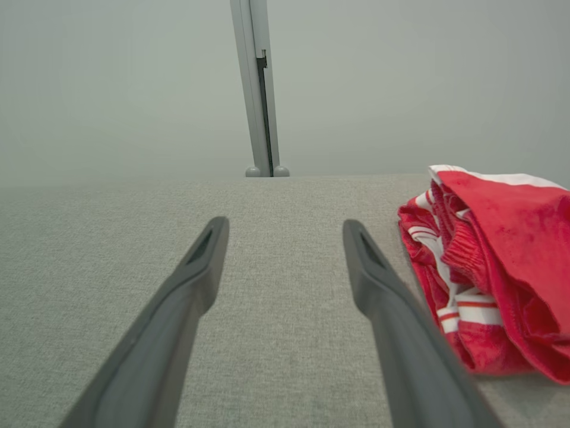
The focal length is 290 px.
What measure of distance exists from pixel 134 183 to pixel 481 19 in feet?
2.179

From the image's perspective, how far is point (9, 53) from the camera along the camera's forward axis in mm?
628

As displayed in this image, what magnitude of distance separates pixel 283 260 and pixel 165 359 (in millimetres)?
209

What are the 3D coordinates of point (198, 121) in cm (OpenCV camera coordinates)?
(-20.2, -21.5, 67.3)

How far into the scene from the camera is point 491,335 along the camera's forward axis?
0.165m

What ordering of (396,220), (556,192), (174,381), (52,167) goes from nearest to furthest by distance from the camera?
(174,381) < (556,192) < (396,220) < (52,167)

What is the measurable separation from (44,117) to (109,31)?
30.2 centimetres

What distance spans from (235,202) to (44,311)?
0.212 meters

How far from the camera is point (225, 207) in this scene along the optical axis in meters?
0.357

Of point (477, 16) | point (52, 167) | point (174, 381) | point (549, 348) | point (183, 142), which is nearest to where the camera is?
point (174, 381)

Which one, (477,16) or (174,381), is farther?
(477,16)

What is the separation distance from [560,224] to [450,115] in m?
0.485

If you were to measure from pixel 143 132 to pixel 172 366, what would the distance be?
75.3cm

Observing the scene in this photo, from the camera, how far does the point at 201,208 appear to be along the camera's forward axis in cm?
35.8

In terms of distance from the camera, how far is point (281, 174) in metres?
0.725

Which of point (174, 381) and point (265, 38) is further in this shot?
point (265, 38)

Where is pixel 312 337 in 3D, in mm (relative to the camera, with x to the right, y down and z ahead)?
(19, 87, 205)

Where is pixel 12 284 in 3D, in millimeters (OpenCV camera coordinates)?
(-257, 66, 268)

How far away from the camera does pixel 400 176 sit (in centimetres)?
41.3

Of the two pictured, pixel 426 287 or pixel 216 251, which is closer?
pixel 216 251

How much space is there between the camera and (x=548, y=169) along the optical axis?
2.103 feet

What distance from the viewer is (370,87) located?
1.941ft

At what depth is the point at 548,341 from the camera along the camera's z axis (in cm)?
14.9
